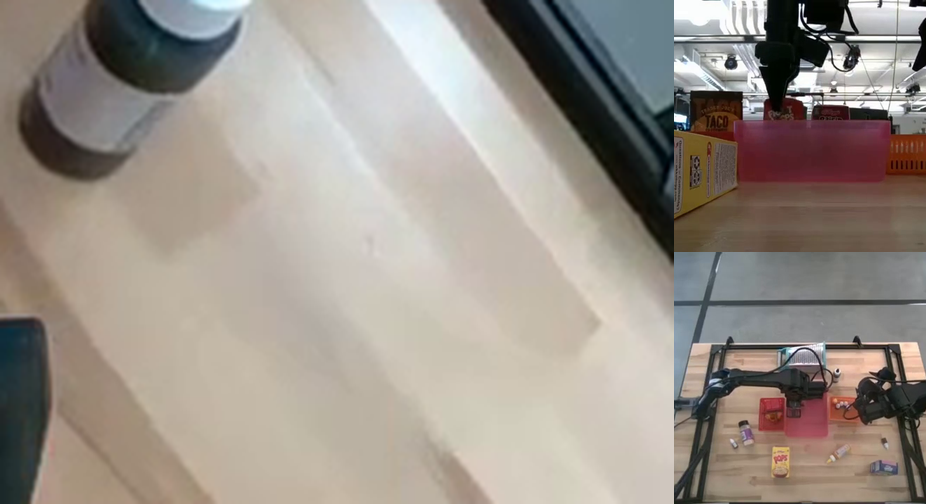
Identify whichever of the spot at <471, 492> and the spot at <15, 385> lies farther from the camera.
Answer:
spot at <471, 492>
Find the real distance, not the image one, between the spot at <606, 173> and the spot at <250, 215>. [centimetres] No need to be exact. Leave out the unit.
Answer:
16
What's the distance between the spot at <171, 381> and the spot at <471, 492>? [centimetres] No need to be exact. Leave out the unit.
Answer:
10
